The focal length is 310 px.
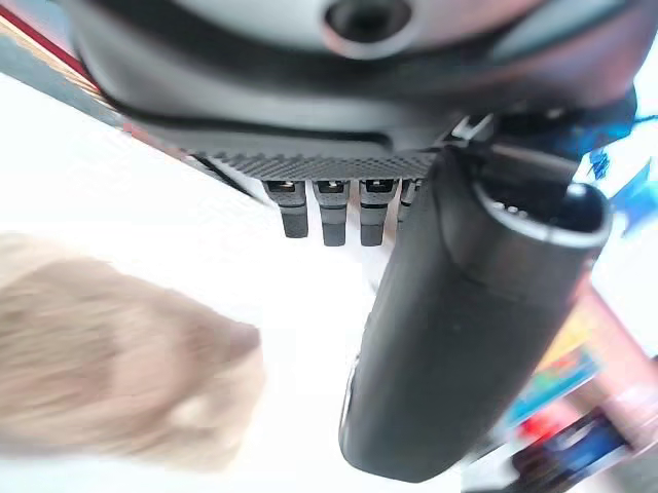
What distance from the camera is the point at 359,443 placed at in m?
0.089

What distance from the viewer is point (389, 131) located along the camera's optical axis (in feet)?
0.178

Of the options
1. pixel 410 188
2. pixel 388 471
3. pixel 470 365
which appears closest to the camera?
pixel 470 365

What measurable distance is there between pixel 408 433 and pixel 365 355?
22 mm

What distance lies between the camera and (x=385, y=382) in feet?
0.244

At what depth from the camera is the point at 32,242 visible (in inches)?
6.11

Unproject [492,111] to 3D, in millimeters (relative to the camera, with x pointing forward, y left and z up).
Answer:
(49, -23, 23)

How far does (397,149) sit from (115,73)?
0.047 meters

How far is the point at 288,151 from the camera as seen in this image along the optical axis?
63 millimetres

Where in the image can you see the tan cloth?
(113, 361)

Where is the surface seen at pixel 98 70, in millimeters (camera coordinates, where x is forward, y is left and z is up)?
(44, 36, 27)

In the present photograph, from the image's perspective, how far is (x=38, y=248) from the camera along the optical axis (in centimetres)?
15.6

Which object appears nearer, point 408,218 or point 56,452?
point 408,218

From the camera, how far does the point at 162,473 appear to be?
0.132 metres

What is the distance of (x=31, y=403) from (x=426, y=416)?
0.468ft

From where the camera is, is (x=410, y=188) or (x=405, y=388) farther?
(x=410, y=188)

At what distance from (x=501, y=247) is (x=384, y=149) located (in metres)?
0.028

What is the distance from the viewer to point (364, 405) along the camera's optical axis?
0.272 ft
